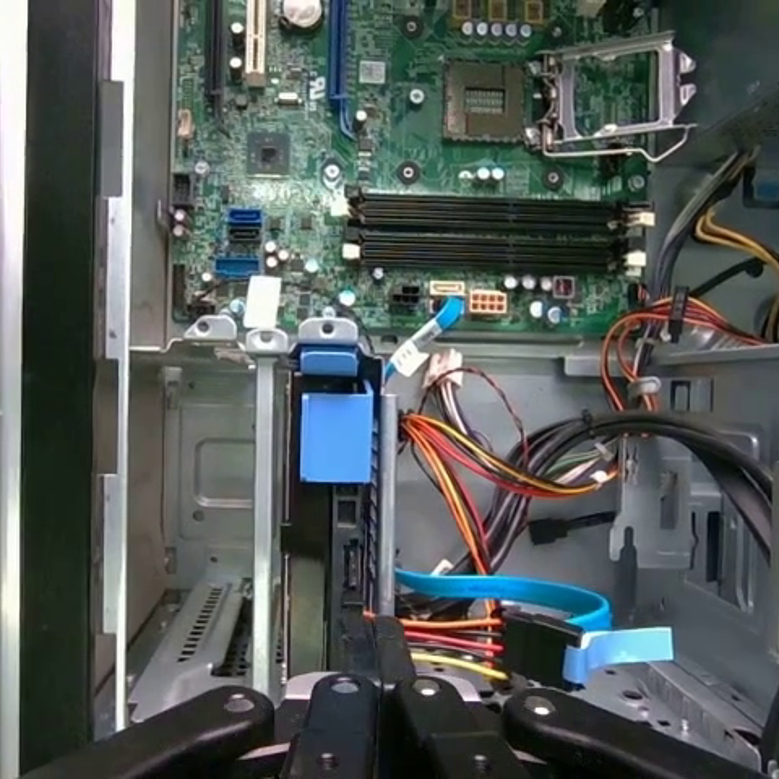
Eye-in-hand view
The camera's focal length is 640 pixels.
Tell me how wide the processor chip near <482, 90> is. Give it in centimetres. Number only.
4.0
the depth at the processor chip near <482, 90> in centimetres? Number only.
32.5
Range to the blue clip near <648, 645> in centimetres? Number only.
15.2
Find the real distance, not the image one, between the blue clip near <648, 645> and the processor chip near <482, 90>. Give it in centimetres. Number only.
27.6
